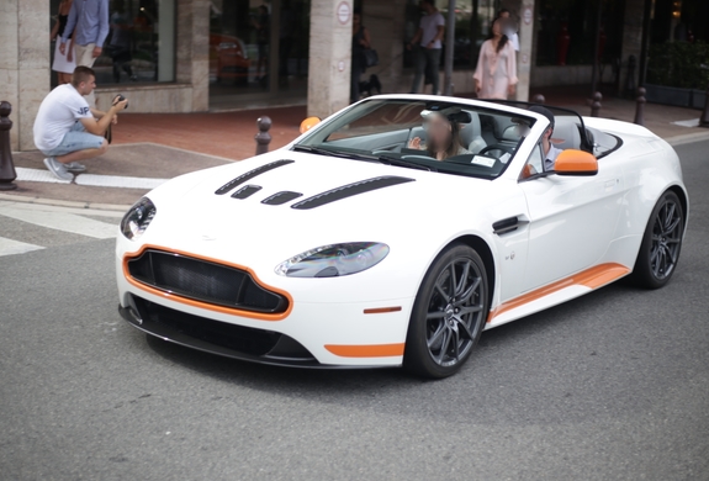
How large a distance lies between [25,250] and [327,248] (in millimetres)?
3890

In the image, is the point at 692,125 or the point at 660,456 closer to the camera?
the point at 660,456

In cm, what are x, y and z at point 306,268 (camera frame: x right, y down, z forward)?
(-23, 13, 514)

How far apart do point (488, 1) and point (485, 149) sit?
21.1 meters

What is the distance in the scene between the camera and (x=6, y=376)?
5327 mm

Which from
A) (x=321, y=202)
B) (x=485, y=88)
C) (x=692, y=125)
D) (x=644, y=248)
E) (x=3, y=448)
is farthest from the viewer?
(x=692, y=125)

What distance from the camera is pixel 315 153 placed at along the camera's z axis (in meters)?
6.76

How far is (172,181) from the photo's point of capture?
20.3 ft

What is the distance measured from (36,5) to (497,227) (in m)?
8.88

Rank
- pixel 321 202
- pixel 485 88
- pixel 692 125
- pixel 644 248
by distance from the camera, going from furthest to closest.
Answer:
pixel 692 125, pixel 485 88, pixel 644 248, pixel 321 202

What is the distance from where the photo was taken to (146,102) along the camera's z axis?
699 inches

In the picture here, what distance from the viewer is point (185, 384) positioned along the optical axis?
5.32 m

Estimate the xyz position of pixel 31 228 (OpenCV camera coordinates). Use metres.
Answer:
(-2.80, -0.10, 9.13)

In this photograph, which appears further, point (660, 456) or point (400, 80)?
point (400, 80)

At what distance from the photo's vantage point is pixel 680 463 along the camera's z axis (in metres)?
4.76

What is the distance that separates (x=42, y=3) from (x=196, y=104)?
227 inches

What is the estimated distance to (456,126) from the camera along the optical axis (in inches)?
265

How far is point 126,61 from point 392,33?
7322mm

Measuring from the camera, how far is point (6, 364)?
5510mm

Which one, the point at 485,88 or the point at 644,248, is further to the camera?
the point at 485,88

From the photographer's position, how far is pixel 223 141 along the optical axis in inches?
599

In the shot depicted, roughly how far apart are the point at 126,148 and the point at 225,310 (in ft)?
29.1

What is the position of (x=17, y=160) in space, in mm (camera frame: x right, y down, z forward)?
(-3941, -931, 12356)
